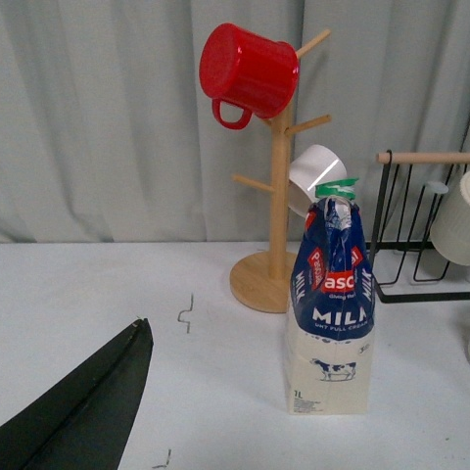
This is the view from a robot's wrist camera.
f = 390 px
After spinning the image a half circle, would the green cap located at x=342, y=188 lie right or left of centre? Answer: left
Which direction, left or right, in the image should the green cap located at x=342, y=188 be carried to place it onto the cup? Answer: left
